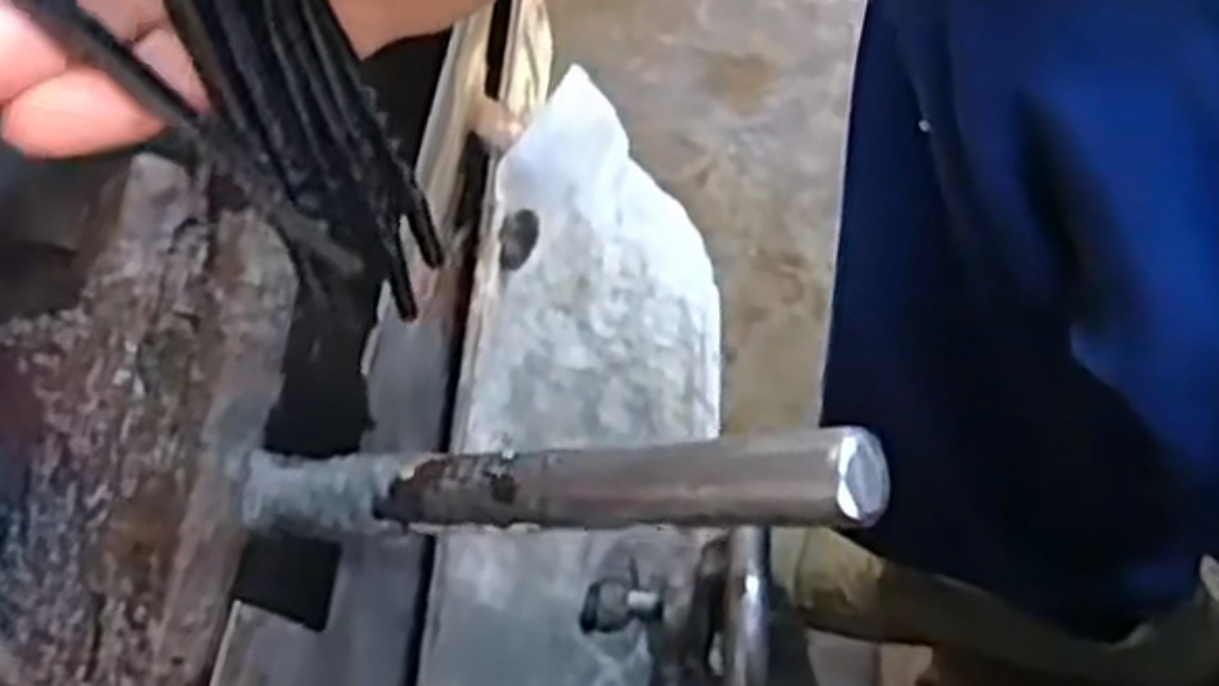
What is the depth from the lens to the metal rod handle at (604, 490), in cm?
31.3
